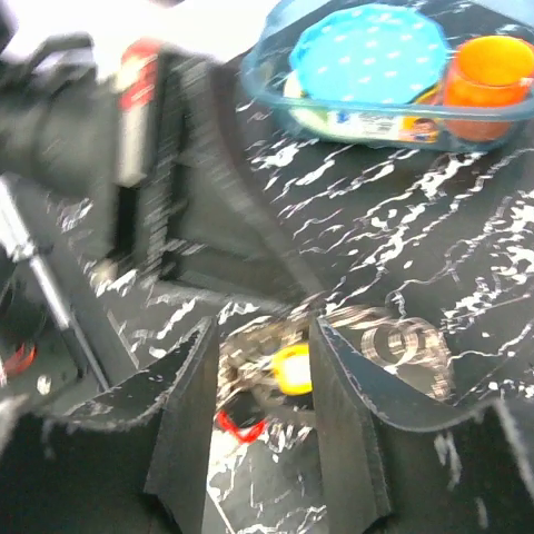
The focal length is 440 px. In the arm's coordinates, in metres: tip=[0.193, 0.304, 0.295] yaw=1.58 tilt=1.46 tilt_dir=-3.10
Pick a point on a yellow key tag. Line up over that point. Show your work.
Yellow key tag: at (290, 362)
Spot straight below the gripper: (333, 467)
Offset right in the picture ≈ -0.003 m
Offset up in the picture ≈ 0.017 m
Picture right, in the arm's axes = (cos(yaw), sin(yaw)) = (cos(1.58), sin(1.58)) = (-0.009, 1.000)
Picture up, in the arm's axes = (-sin(yaw), cos(yaw)) = (-1.000, -0.009)
Move = offset right * picture right + offset up * picture up = -0.003 * (-0.009, 1.000) + 0.017 * (-1.000, -0.009) = (-0.017, -0.003) m
New position = tip + move = (0.193, 0.304) + (-0.017, -0.003) = (0.176, 0.301) m
Length of the move = sqrt((-0.017)^2 + (-0.003)^2) = 0.017 m
Lined up to begin with (within 0.02 m)? 0.017 < 0.02, so yes
